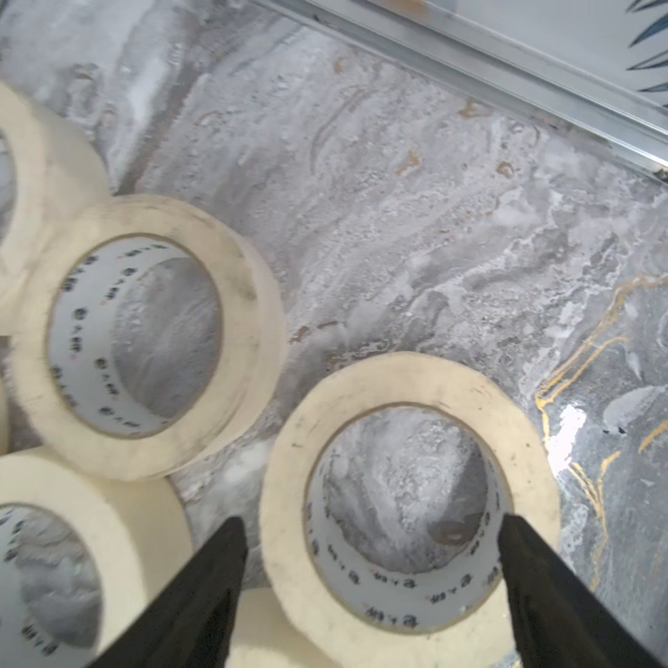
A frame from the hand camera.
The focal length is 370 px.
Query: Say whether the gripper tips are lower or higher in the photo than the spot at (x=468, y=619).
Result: higher
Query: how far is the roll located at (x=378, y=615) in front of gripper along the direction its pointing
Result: 23 millimeters
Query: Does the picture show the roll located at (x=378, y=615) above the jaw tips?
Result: no
